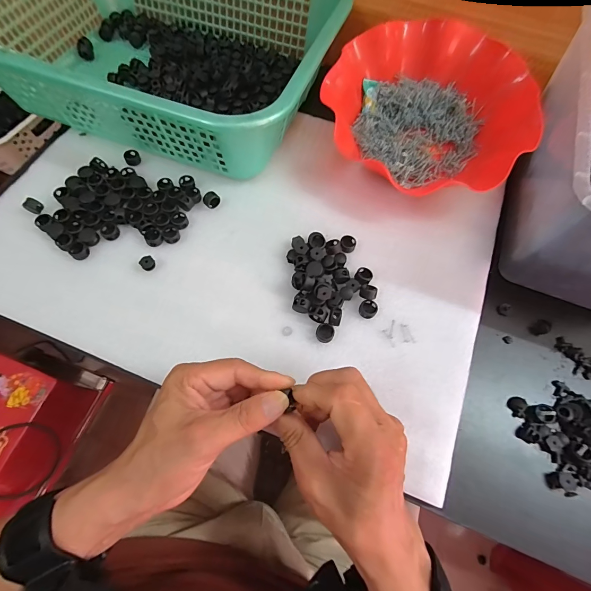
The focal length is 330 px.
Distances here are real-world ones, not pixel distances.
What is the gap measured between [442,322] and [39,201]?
0.436 meters

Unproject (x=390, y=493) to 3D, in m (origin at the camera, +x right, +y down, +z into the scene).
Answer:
(0.059, 0.123, 0.208)

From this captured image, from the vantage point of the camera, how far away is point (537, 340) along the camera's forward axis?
34.3 cm

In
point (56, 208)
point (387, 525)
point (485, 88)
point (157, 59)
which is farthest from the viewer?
point (157, 59)

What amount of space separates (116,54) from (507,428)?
26.90 inches

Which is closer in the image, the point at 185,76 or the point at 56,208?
the point at 56,208

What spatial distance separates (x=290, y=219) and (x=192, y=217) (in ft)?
0.352

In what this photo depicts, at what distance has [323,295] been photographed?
0.313 meters

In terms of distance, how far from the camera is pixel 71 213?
0.350 m

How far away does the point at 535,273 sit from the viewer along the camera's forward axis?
32.9 centimetres

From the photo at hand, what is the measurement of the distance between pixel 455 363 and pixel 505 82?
12.98 inches

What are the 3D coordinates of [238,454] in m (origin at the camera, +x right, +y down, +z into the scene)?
(-0.077, 0.216, 0.454)

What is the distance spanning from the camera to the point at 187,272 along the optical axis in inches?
13.51

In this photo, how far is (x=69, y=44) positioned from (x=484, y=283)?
24.28 inches

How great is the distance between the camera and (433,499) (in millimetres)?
269

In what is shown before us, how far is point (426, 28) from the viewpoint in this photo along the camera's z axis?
0.393 meters

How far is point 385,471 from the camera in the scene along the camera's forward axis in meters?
0.194

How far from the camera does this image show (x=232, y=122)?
0.959 ft

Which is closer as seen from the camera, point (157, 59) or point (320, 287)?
point (320, 287)

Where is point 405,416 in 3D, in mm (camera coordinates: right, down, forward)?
(97, 107, 296)

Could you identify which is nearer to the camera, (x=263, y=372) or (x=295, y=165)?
(x=263, y=372)

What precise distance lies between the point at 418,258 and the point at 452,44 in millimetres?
265

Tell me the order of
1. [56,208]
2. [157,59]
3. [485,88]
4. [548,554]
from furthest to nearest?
[157,59], [485,88], [56,208], [548,554]
